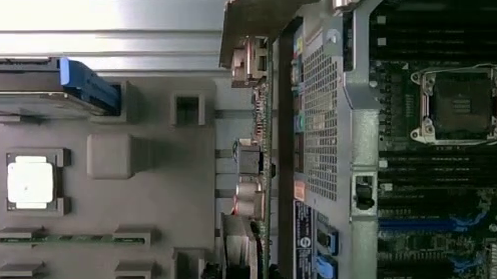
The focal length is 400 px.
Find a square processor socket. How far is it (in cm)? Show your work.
Pixel: (462, 99)
Opposite edges: (459, 69), (459, 144)
Span in pixels = 144 - 69 = 75 px
True span ≈ 7.3 cm
Distance = focal length · true span / span in pixels = 400 · 7.3 / 75 = 38.9 cm
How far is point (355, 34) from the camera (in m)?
0.24
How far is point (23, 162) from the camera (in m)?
0.37
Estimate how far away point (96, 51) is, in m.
0.39
